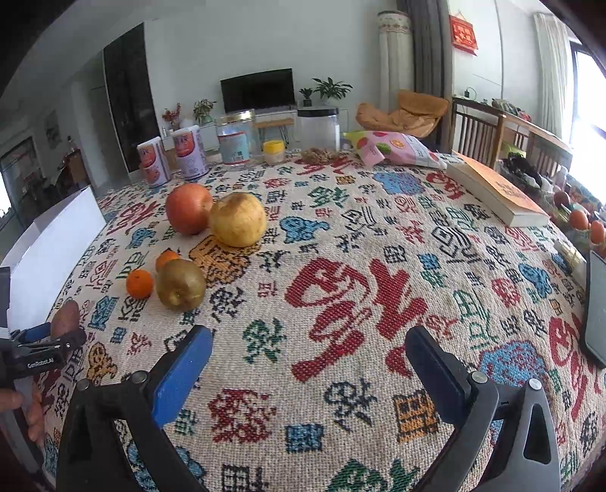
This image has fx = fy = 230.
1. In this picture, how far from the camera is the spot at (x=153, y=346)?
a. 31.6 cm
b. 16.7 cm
b. 16.7 cm
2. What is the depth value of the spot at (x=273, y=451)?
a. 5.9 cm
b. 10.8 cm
b. 10.8 cm
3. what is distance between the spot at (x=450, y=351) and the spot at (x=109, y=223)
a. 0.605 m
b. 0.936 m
a. 0.605 m
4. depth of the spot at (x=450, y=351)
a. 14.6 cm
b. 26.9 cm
a. 14.6 cm
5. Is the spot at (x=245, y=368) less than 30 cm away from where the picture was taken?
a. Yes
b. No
a. Yes
